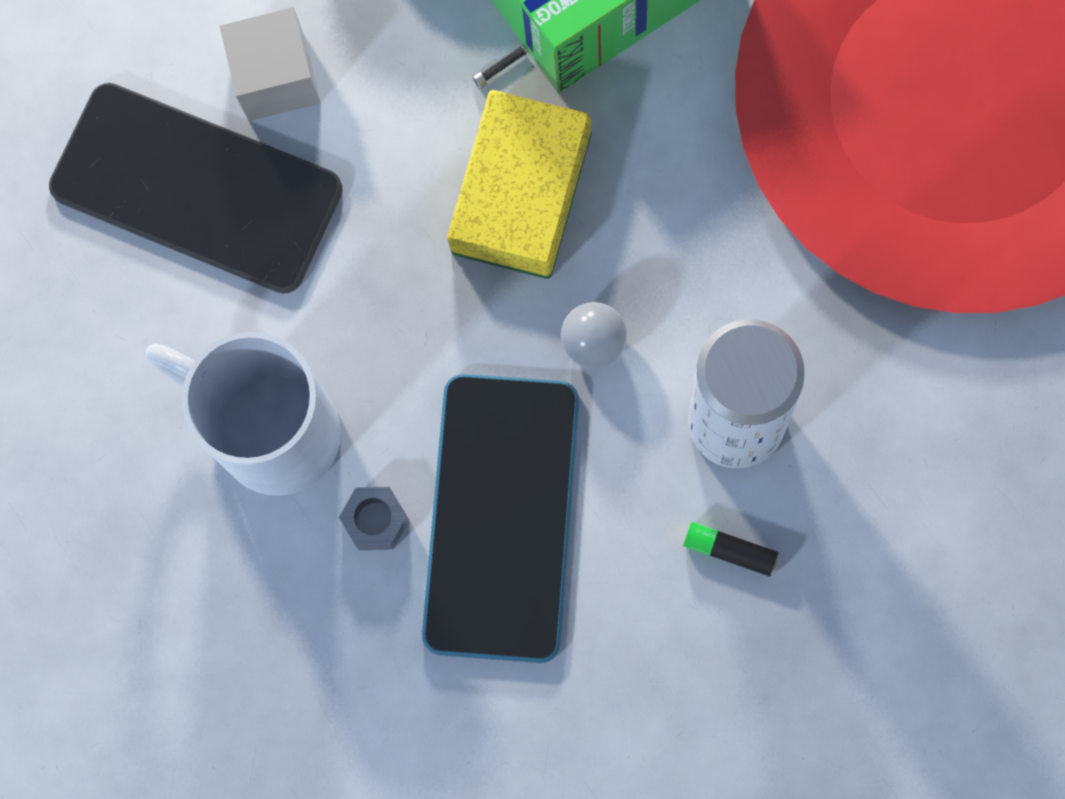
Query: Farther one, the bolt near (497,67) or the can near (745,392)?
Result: The bolt
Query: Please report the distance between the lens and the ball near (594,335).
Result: 1166 millimetres
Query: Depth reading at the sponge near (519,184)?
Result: 1191 millimetres
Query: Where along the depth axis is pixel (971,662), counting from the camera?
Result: 1159 millimetres
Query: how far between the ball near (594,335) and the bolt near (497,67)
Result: 174 millimetres
